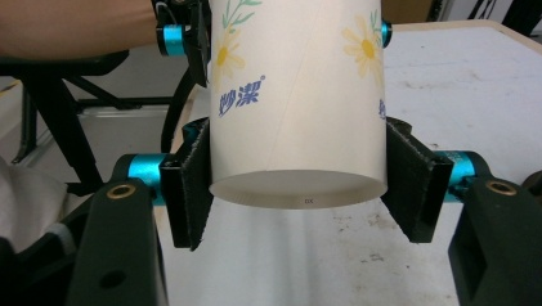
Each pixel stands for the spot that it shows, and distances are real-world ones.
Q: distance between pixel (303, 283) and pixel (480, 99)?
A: 31.2cm
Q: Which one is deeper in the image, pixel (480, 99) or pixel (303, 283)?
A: Pixel (480, 99)
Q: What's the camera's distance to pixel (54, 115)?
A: 50.8cm
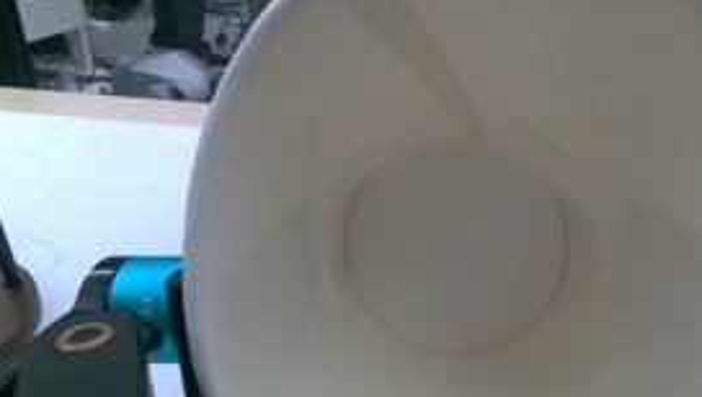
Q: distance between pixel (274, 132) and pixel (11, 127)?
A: 50.3cm
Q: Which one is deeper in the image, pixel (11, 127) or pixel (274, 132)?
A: Pixel (11, 127)
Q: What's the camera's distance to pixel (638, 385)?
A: 7.9cm
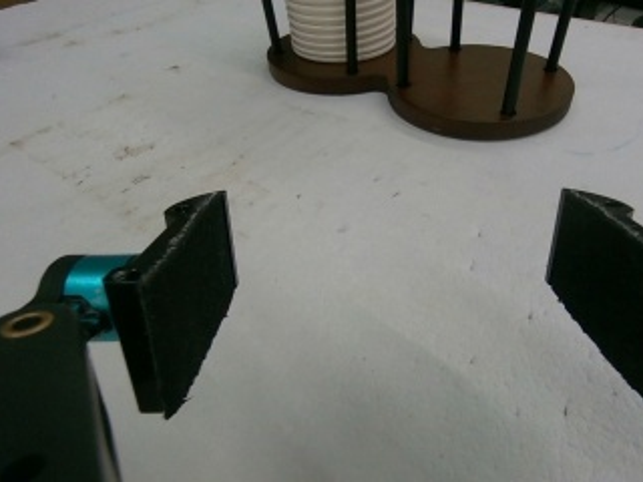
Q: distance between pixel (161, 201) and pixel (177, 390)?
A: 14.6cm
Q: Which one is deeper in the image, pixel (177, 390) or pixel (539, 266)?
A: Pixel (539, 266)
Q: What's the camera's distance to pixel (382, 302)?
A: 15.5cm
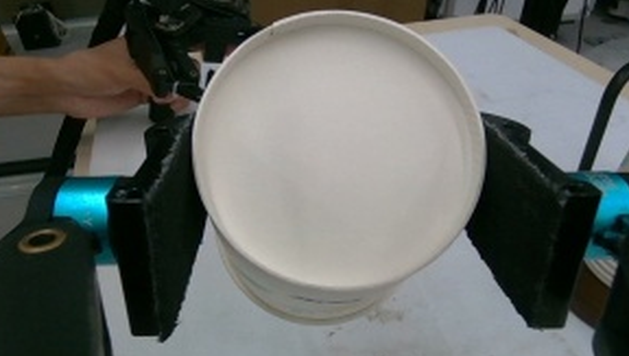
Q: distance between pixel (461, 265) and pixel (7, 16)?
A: 264.4cm
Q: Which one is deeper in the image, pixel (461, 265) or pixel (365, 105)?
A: Pixel (461, 265)
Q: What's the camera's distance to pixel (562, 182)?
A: 7.6cm
